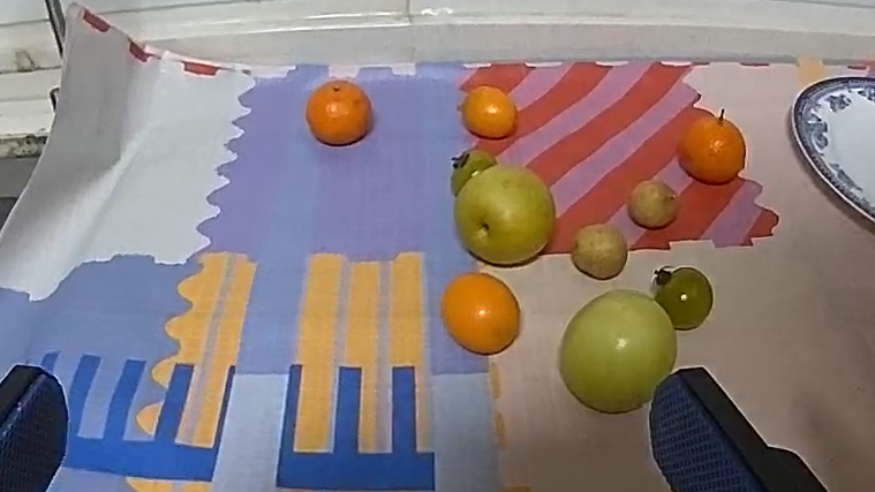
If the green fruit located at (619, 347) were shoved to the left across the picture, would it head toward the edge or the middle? the middle
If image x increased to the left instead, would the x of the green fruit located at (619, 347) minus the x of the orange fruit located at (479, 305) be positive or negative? negative
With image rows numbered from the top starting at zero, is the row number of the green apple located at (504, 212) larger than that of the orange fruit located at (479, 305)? no
